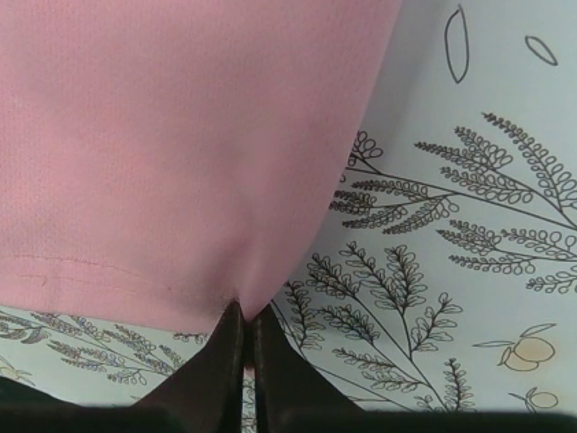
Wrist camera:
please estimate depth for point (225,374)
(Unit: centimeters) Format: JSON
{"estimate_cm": 9.1}
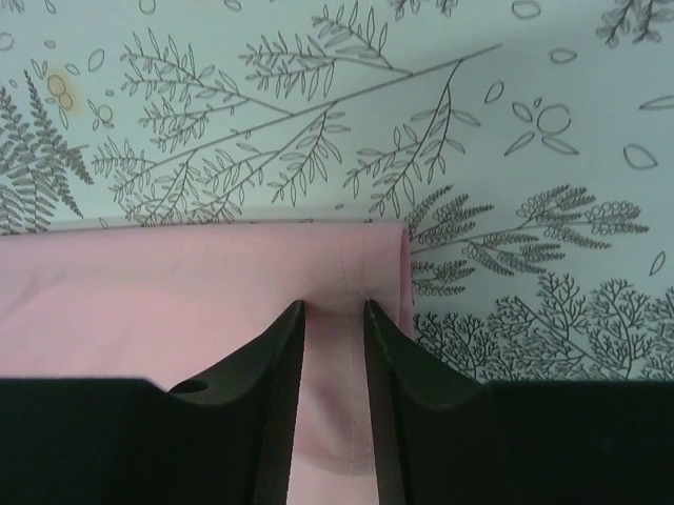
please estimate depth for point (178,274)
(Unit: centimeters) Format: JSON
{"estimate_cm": 17.8}
